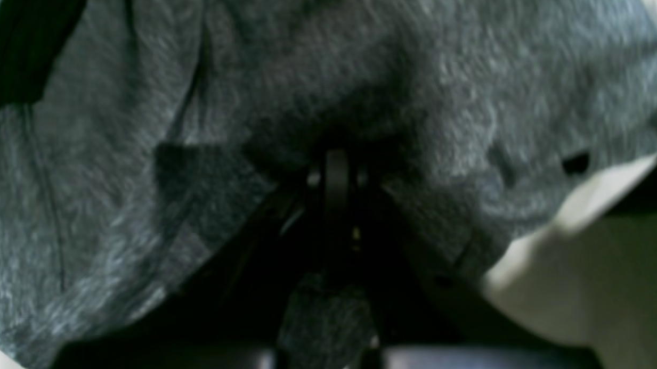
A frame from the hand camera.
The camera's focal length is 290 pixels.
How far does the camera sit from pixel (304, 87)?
110 millimetres
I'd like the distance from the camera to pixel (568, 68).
121 millimetres
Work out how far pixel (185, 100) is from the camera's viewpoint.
109 millimetres
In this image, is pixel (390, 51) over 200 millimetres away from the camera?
no
